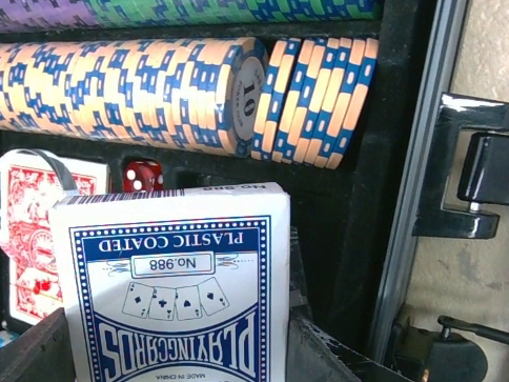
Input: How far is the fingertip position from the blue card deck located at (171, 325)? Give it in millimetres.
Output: 44 millimetres
